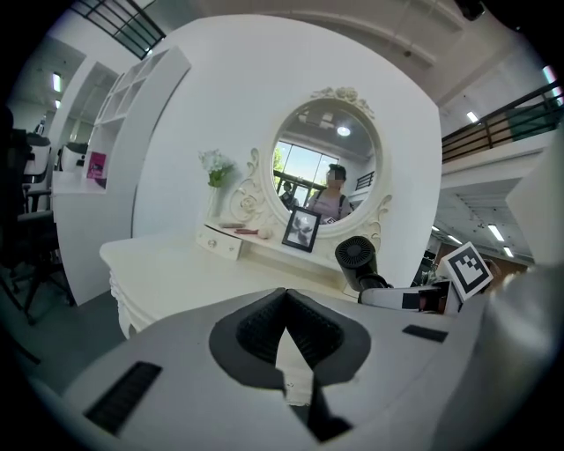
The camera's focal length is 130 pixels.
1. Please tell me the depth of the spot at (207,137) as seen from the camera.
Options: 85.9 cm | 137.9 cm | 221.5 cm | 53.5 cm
53.5 cm
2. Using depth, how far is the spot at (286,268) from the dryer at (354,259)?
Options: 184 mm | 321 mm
321 mm
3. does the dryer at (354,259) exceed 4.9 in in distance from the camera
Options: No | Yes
Yes
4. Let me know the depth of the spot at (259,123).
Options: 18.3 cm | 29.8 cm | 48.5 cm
48.5 cm
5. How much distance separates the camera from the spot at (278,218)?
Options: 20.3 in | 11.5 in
20.3 in
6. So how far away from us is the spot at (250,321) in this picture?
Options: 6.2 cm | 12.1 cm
6.2 cm
